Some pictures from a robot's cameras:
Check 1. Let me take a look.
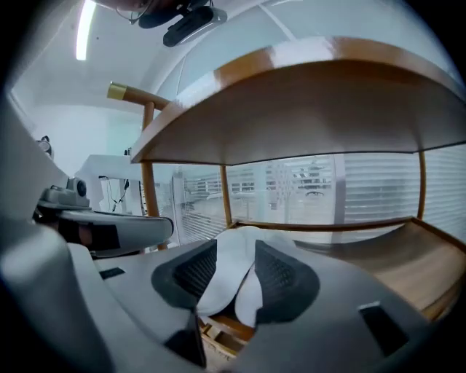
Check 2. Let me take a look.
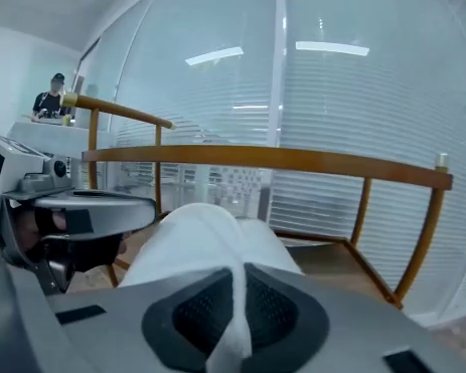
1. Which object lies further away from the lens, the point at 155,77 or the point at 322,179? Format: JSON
{"estimate": "point at 155,77"}
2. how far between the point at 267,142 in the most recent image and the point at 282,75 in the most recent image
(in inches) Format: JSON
{"estimate_in": 10.4}
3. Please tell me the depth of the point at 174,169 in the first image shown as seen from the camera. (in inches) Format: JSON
{"estimate_in": 32.7}
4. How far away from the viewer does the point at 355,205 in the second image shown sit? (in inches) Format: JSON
{"estimate_in": 16.3}
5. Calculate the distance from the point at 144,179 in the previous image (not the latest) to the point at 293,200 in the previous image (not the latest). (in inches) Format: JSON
{"estimate_in": 17.7}
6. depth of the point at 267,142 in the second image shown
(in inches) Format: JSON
{"estimate_in": 19.9}
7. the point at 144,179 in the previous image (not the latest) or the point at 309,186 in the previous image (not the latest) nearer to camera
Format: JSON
{"estimate": "point at 144,179 in the previous image (not the latest)"}
